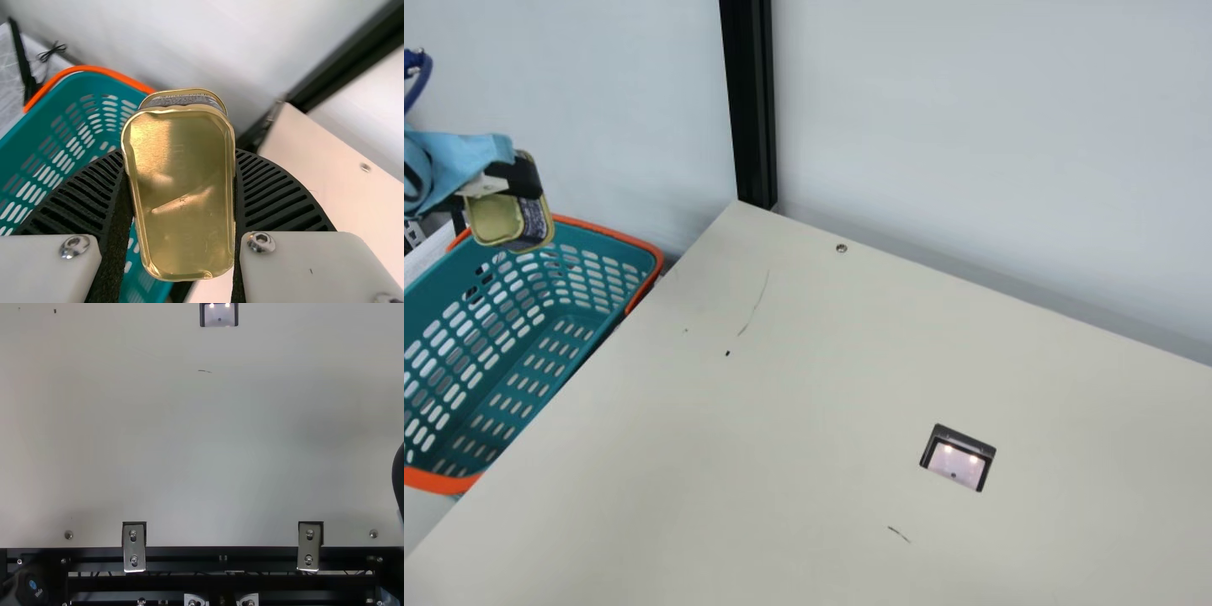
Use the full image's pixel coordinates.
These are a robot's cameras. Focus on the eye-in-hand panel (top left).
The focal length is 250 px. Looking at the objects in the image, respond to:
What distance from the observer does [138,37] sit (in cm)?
52.5

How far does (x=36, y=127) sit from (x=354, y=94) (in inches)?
18.47

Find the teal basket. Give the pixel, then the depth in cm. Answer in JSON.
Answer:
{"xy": [76, 108], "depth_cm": 39.1}

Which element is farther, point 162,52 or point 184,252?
point 162,52

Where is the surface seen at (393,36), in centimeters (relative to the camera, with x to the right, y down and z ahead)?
(21.0, -12.2, 26.8)

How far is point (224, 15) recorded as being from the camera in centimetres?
39.5

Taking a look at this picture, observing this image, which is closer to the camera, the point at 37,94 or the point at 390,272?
the point at 37,94

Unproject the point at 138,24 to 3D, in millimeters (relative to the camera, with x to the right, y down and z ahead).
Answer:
(-129, -250, 496)

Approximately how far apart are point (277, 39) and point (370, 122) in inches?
8.18

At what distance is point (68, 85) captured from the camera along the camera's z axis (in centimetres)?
34.8

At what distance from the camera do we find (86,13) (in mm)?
540

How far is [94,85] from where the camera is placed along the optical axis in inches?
15.15

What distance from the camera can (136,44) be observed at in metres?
0.546

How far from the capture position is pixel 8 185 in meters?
0.328

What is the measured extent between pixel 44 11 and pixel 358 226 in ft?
2.678

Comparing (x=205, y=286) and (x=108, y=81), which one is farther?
(x=108, y=81)

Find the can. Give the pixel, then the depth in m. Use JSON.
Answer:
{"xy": [183, 195], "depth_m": 0.111}

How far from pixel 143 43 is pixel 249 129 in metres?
0.304

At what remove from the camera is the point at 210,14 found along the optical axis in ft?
1.325
